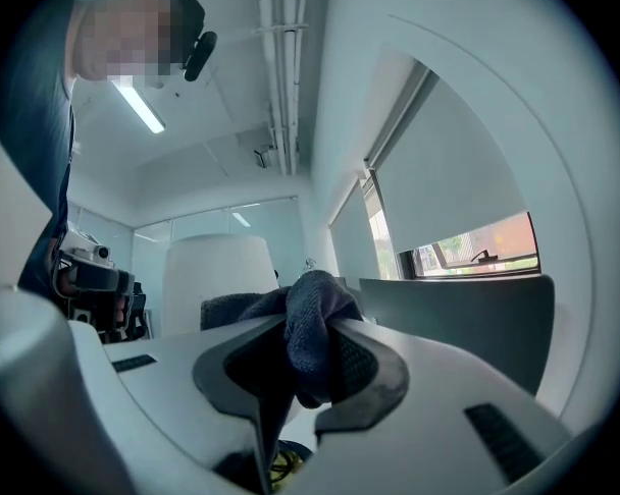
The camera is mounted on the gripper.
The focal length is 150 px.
whether the cloth at (312, 322) is farther from the viewer than the spot at pixel (218, 206)
a) Yes
b) No
b
From the camera, how far is the spot at pixel (427, 254)?
a) 0.962 m
b) 1.388 m
c) 0.667 m
d) 2.003 m
a
Which is closer to the camera if you compare the spot at pixel (420, 129) and the spot at pixel (199, 209)?
a) the spot at pixel (420, 129)
b) the spot at pixel (199, 209)
a
Depth estimate for the spot at pixel (399, 232), please.
a) 0.841 m
b) 1.849 m
c) 4.066 m
a
Report the depth value at the spot at pixel (360, 237).
a) 2.838 m
b) 1.291 m
c) 6.239 m
d) 13.717 m
b
What is the distance between the camera and the spot at pixel (302, 204)?
a) 1.758 m
b) 1.151 m
c) 2.685 m
c
Using depth, how far is the spot at pixel (360, 237) from the spot at pixel (399, 232)?
a) 1.473 m
b) 0.460 m
c) 0.999 m
d) 0.678 m
b
